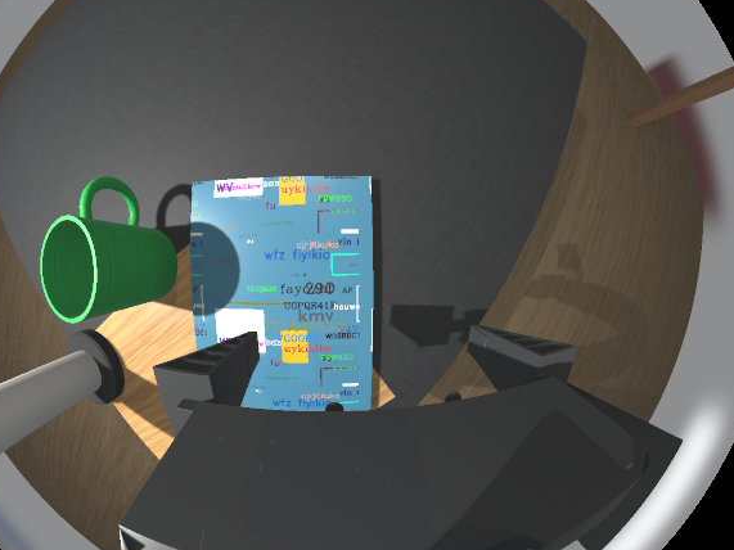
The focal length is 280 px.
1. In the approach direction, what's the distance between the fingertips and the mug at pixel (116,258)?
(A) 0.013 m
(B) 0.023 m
(B) 0.023 m
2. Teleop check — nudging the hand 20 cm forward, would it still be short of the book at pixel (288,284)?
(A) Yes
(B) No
(B) No
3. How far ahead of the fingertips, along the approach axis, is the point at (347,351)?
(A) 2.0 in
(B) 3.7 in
(B) 3.7 in
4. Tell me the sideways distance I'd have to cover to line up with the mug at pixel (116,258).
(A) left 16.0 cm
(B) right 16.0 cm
(A) left 16.0 cm
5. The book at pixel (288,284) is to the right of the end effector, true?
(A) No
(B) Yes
(A) No
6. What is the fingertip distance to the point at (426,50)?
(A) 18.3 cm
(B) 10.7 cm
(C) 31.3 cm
(C) 31.3 cm
